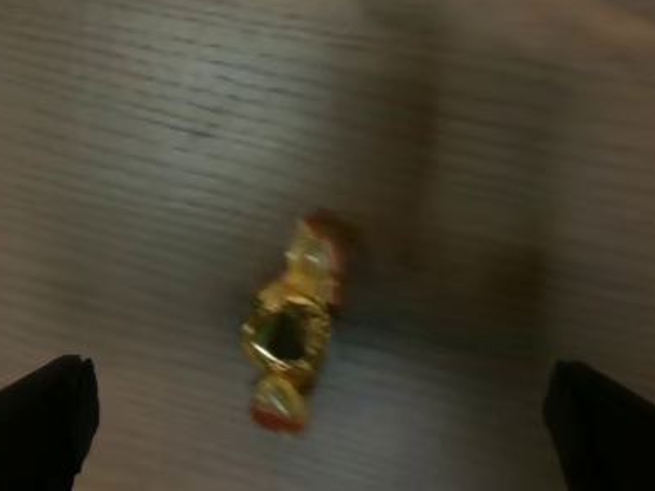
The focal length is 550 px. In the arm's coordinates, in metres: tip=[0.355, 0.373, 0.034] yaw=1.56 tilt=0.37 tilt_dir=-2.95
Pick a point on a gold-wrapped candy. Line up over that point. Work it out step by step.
Gold-wrapped candy: pixel (294, 318)
Going straight down, the gripper lands at: (342, 300)
Offset right in the picture ≈ -0.011 m
Offset up in the picture ≈ -0.003 m
Picture right, in the arm's axes = (cos(yaw), sin(yaw)) = (cos(1.56), sin(1.56)) = (0.011, 1.000)
Picture up, in the arm's axes = (-sin(yaw), cos(yaw)) = (-1.000, 0.011)
Move = offset right × picture right + offset up × picture up = -0.011 × (0.011, 1.000) + (-0.003) × (-1.000, 0.011) = (0.003, -0.011) m
Target = tip + move = (0.355, 0.373) + (0.003, -0.011) = (0.358, 0.362) m
Distance to move = √(0.003² + (-0.011)²) = 0.011 m
Lined up before the move (within 0.02 m)? 0.011 < 0.02, so yes
